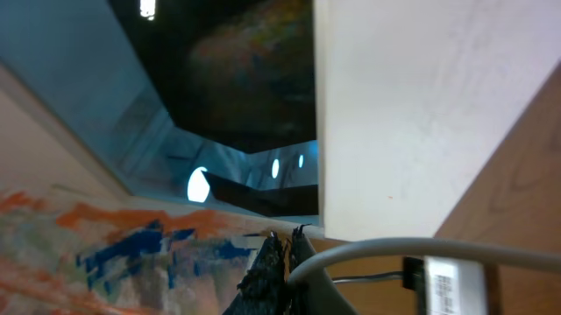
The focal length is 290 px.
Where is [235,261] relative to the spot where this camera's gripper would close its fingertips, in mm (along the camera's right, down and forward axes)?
(-166, 376, 1013)

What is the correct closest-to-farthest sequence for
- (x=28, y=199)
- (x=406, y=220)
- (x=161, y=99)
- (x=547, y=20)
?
(x=547, y=20)
(x=161, y=99)
(x=406, y=220)
(x=28, y=199)

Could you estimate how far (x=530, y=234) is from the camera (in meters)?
0.448

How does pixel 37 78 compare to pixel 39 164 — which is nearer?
pixel 37 78

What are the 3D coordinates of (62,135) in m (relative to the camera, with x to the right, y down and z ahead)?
(-0.791, -0.077, 1.036)

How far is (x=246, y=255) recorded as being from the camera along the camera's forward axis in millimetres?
1115

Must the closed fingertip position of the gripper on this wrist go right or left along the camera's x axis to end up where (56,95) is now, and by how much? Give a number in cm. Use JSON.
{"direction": "left", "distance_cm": 75.4}

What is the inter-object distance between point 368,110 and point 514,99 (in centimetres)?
24.4

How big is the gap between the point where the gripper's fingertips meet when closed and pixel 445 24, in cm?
47.8

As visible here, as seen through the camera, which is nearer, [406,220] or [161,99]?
[161,99]

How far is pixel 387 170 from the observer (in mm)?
720

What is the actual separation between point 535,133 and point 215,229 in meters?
1.073

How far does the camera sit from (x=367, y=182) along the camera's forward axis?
30.72 inches

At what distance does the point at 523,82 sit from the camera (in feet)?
1.521

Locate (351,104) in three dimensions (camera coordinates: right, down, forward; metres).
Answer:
(0.152, -0.107, 0.590)

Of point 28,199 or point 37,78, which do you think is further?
point 28,199

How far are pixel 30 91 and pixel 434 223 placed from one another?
4.422 feet

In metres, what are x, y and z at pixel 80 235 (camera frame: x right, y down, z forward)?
(-0.889, 0.359, 1.267)

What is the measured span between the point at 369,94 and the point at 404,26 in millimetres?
141

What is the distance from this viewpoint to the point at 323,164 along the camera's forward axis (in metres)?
0.777

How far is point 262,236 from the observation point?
115.8cm

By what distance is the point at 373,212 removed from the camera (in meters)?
0.895

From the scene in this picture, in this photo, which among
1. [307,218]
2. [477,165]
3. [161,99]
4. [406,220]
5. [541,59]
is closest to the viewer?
[541,59]

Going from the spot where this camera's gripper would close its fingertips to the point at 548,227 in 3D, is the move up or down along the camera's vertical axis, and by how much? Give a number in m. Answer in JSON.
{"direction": "down", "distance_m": 0.071}

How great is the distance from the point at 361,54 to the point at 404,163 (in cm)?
31.5

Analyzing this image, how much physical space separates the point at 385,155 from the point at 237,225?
74.0 cm

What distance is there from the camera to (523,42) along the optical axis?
0.419 metres
